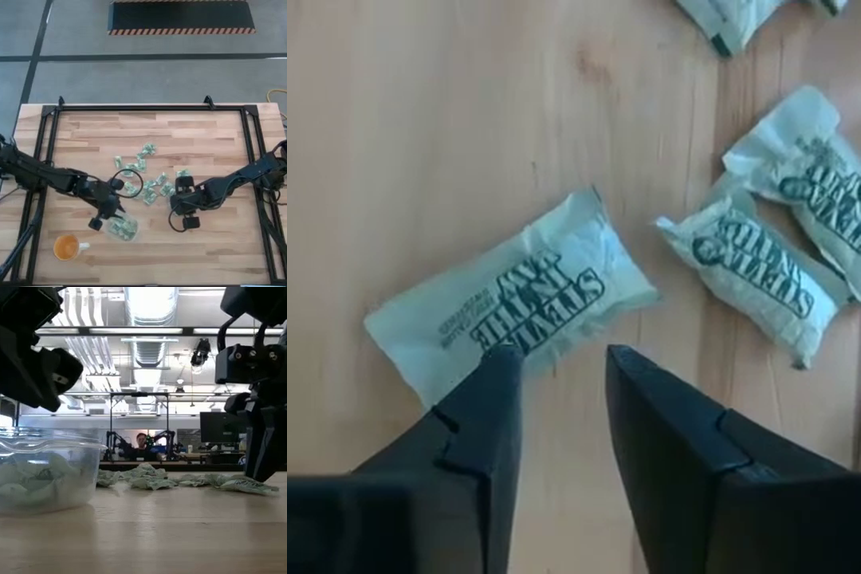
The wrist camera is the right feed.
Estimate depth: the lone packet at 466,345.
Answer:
11.3 cm
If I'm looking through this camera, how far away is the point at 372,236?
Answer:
11.3 cm
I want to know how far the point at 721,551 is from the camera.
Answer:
6.5 cm
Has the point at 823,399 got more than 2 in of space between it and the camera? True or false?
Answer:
True
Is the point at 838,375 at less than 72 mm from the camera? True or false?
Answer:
False
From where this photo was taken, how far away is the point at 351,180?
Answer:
11.2 cm
